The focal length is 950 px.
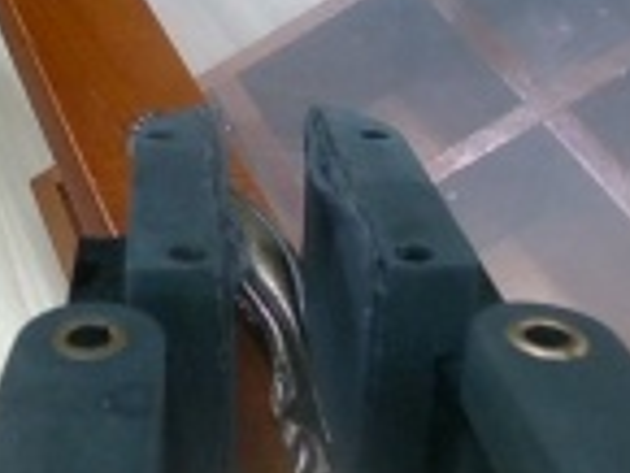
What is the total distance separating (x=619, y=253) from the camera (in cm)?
18.8

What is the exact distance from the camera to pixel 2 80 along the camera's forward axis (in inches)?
14.55

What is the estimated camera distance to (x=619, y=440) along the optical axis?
65mm

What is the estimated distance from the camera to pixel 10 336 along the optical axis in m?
0.314

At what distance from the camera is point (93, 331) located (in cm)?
7.1

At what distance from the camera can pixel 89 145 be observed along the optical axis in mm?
135
